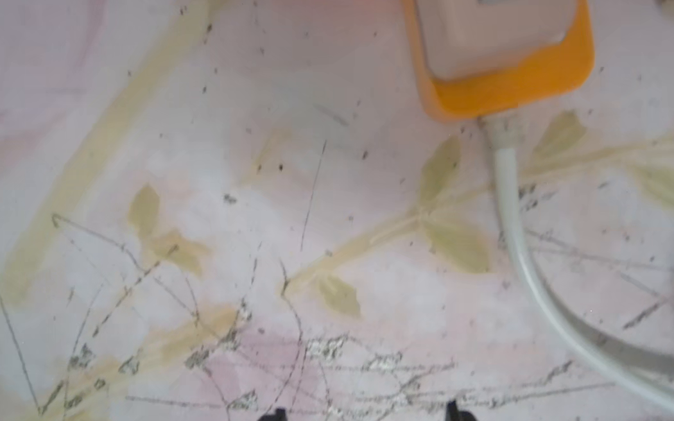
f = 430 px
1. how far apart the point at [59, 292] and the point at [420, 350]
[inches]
5.7 inches.
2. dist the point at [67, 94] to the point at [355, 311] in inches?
5.3 inches.
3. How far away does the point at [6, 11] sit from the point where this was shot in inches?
6.6 inches.
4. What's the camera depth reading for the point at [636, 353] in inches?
6.4 inches.
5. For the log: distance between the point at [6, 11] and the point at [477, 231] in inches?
7.6 inches.
